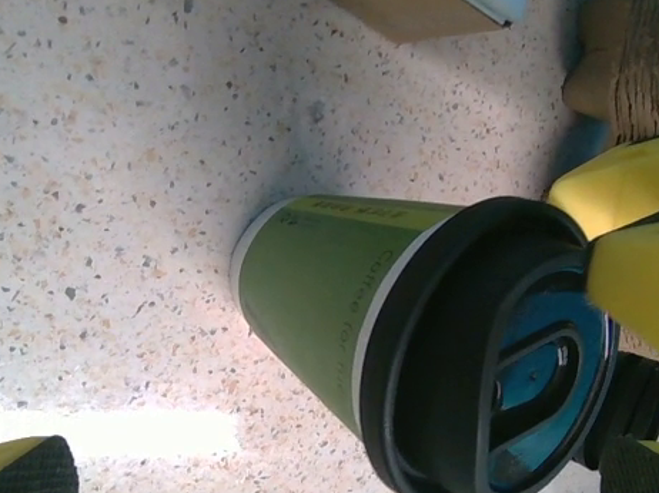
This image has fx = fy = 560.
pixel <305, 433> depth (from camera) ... 259 mm
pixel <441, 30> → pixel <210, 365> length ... 160 mm
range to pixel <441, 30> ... 217 mm
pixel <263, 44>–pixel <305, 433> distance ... 172 mm
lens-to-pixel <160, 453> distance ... 216 mm
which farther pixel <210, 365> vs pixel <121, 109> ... pixel <210, 365>
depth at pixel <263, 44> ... 209 mm
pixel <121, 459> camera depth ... 206 mm
